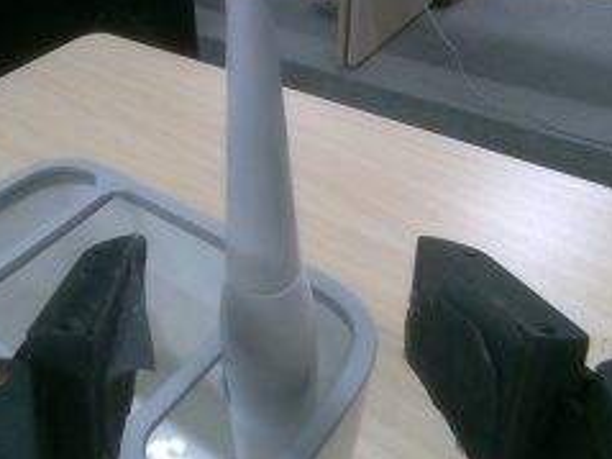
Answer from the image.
Of the toothbrush at (x=257, y=188) and the spot at pixel (x=323, y=121), the camera is closer to the toothbrush at (x=257, y=188).
The scene depth at the spot at pixel (x=177, y=211) is 18 centimetres.
Looking at the spot at pixel (x=8, y=296) and the spot at pixel (x=349, y=367), what sits nearer the lens is the spot at pixel (x=349, y=367).
The distance between the lens and the spot at pixel (x=590, y=147) is 139 centimetres.
